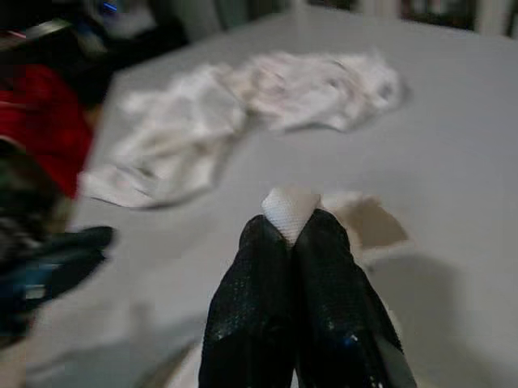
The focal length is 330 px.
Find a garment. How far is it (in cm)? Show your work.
Position in the image: (188, 123)
Endpoints: (83, 178), (380, 55)
Size in pixels = sqrt((380 - 83)**2 + (178 - 55)**2) = 321 px
Actual size ~ 51.1 cm
Depth = focal length * actual size / size in pixels = 330 * 51.1 / 321 = 52.5 cm
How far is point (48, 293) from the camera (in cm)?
20.0
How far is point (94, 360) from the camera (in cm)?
27.5
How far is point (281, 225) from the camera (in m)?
0.081
